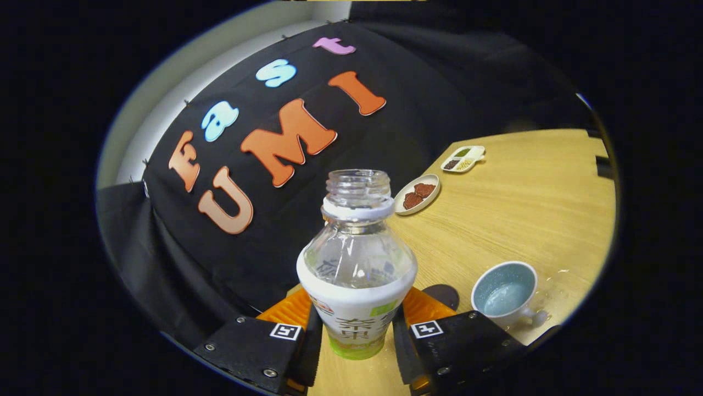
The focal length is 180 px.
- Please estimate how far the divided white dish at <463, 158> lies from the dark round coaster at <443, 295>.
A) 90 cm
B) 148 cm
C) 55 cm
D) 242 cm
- C
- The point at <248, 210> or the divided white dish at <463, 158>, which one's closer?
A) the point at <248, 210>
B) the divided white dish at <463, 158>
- B
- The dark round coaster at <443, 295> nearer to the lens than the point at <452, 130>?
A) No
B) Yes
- B
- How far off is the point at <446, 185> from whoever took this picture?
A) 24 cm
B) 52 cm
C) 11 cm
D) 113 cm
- B
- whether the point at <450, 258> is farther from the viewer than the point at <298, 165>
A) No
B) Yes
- A
